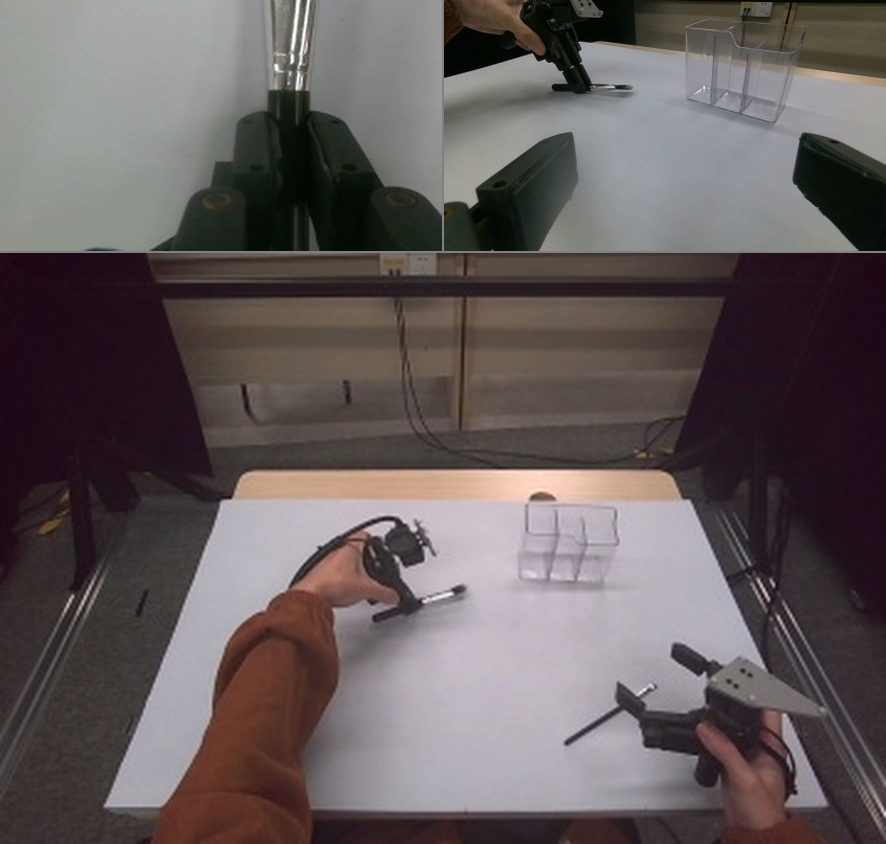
Which is the far one, pixel (310,243) or pixel (195,36)?
pixel (195,36)

Quick one: the brush seen at (289,76) nearer the lens than pixel (392,240)?
no

For pixel (66,19) and pixel (293,34), how much farther from the camera is the first? Measure in inches. Digits only.
1.0

What's the range from the camera to pixel (357,243)? Measure in inches. Digits only.
2.8

Is pixel (372,96) nearer than 8 inches to the camera or not?
yes

Between pixel (372,96) and the brush seen at (289,76), how far is it? Measure in inches. Digits only.
1.5

